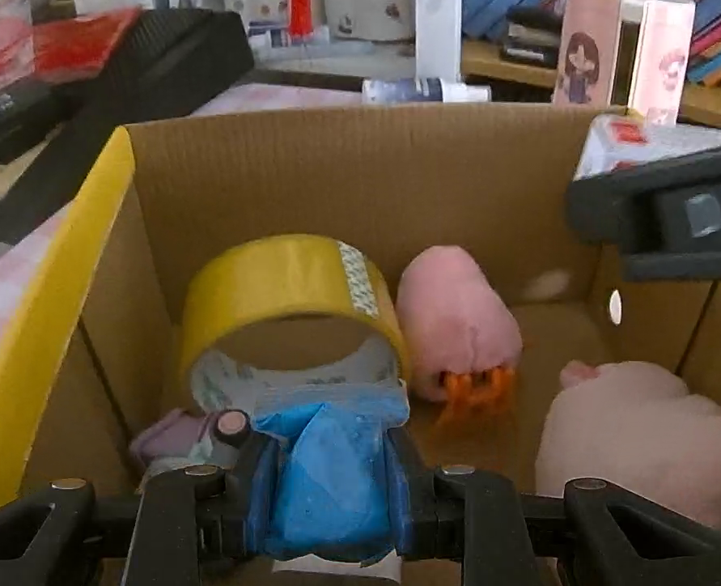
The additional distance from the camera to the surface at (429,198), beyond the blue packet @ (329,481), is 14.4 centimetres.
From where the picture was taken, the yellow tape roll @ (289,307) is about 20.6 centimetres away.
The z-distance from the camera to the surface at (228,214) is 26.9 centimetres.
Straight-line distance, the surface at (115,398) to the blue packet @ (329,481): 11.9 centimetres.
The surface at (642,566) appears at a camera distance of 6.7 centimetres.
